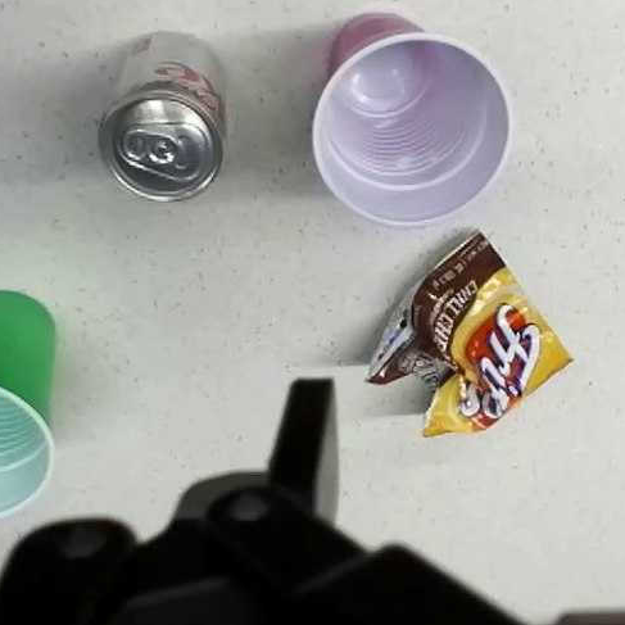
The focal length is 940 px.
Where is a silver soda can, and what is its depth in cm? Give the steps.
Pixel: (162, 134)
Edges: (111, 109), (225, 124)
Apparent size = √((225 - 111)² + (124 - 109)²) = 115 px
Actual size ≈ 5.0 cm
Depth = focal length · actual size / apparent size = 940 · 5.0 / 115 = 40.9 cm
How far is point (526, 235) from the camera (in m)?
0.597
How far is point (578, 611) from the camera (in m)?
0.791
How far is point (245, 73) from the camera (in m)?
0.524
